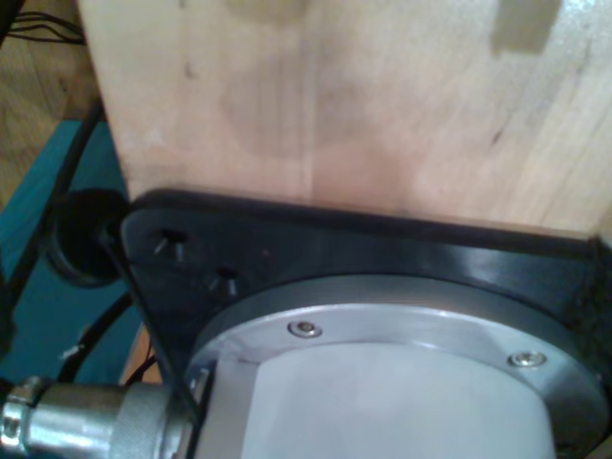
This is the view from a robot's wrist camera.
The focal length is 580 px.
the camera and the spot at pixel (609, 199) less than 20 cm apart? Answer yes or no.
Yes.
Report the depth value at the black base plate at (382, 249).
About 13.0 cm.
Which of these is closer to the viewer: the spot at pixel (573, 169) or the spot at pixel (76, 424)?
The spot at pixel (573, 169).
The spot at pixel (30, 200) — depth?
About 98.9 cm.
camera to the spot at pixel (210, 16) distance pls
About 10.1 cm.
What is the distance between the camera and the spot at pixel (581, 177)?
About 11.6 cm.
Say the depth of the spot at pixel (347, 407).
About 12.9 cm.
